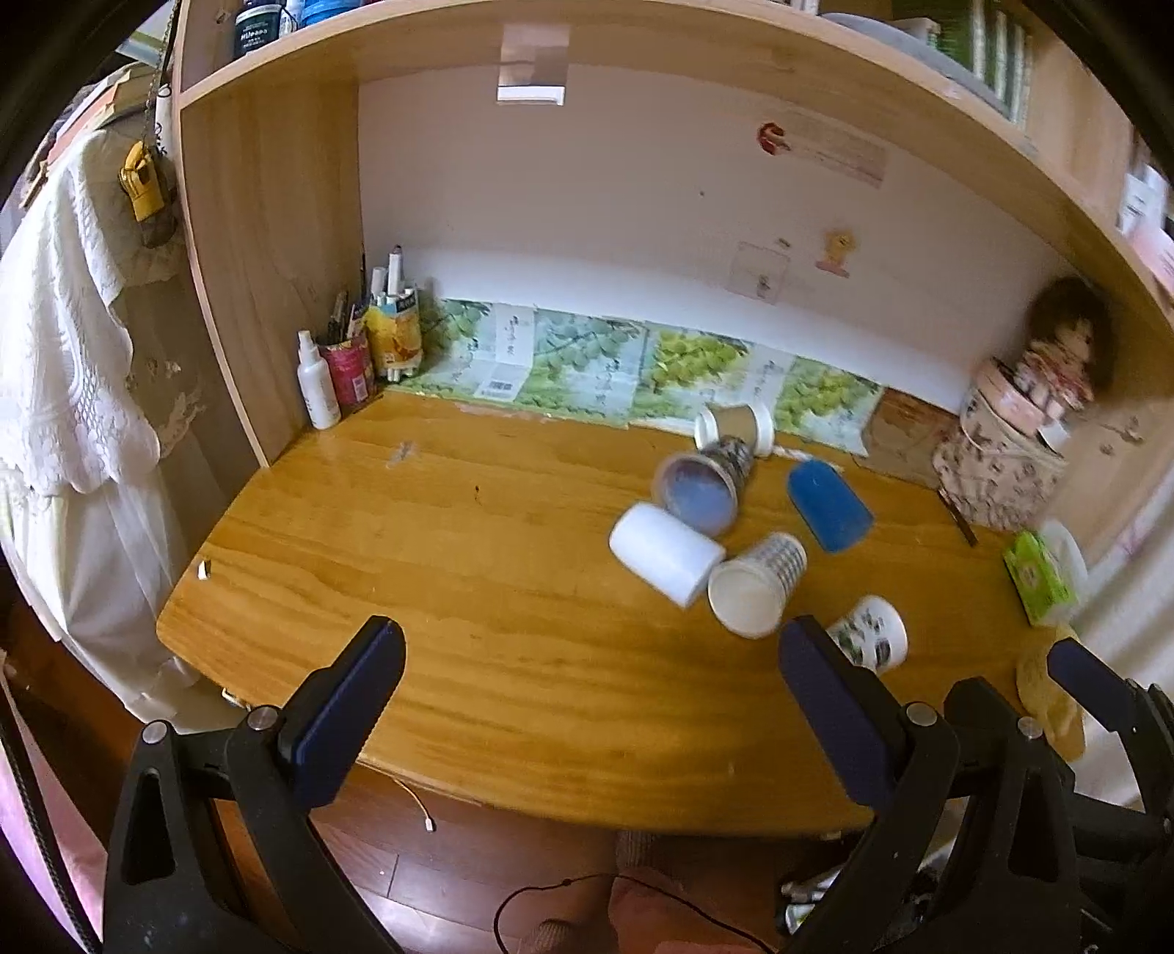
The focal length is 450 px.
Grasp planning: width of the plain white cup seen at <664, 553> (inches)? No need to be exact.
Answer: 2 inches
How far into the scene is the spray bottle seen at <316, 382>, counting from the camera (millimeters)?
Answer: 464 millimeters
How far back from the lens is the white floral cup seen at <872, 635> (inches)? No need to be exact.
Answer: 12 inches
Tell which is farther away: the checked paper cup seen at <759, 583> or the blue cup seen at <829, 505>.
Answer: The blue cup
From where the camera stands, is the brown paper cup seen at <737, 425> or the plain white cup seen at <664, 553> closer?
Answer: The plain white cup
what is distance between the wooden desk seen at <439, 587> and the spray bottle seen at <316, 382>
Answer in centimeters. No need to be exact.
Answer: 31 centimeters
